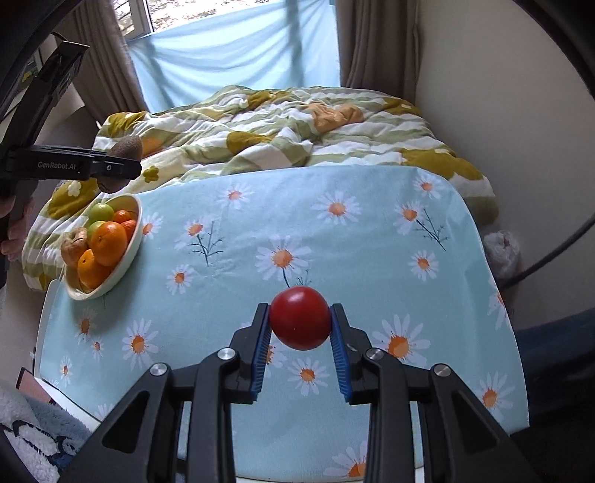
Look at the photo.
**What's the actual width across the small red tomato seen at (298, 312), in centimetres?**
I'd put it at 3 centimetres.

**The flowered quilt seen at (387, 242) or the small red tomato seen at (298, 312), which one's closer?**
The small red tomato is nearer the lens.

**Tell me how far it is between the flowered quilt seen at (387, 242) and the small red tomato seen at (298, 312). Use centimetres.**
roughly 19 centimetres

